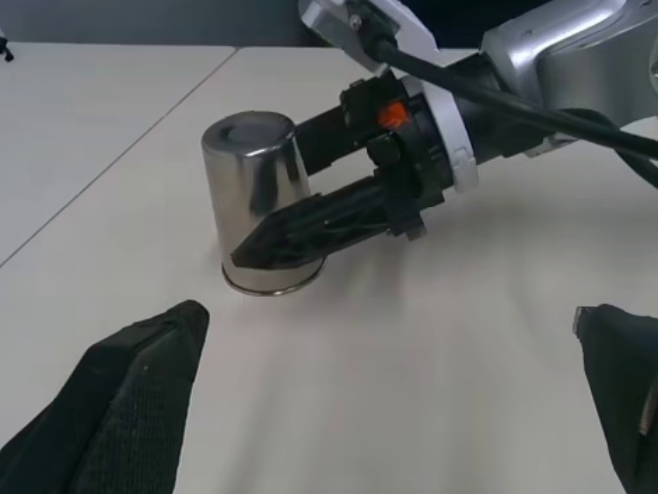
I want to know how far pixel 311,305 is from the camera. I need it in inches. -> I'd estimate 11.3 inches.
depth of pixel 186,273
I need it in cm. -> That's 31.9 centimeters.
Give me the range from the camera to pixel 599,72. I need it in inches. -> That's 8.7 inches.
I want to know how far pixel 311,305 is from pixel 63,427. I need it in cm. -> Just about 22.5 centimeters.
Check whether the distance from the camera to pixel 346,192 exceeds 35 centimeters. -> nope
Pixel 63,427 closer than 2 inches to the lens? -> nope
